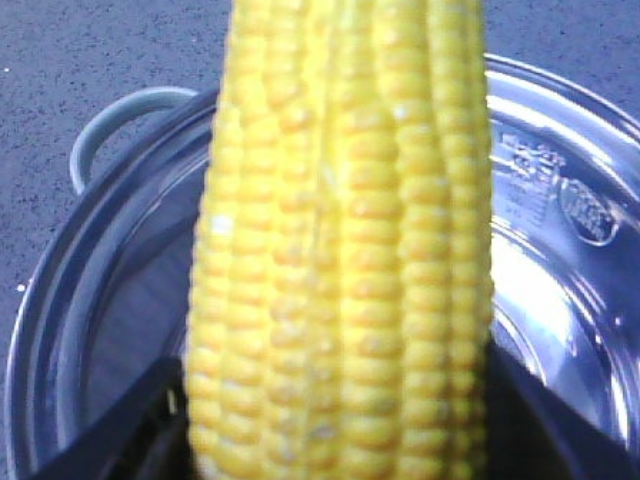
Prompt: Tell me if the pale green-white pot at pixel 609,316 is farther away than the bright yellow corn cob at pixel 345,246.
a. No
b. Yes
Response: b

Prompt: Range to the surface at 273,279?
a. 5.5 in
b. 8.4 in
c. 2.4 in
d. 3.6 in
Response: d

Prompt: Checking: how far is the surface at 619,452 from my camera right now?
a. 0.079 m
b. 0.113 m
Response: a

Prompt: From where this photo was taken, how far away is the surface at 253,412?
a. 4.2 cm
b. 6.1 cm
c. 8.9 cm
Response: c

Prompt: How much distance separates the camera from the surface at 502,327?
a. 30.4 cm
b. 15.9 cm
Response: a

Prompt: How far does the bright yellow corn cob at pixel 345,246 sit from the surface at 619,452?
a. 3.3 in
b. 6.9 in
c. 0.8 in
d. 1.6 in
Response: d

